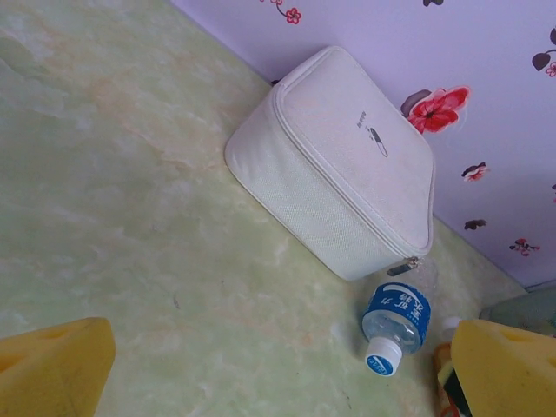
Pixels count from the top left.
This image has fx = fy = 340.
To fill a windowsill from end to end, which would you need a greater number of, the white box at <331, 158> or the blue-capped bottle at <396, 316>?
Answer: the blue-capped bottle
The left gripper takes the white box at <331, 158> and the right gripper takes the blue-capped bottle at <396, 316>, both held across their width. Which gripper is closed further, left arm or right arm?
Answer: right arm
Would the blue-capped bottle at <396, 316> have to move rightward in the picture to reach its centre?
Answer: no
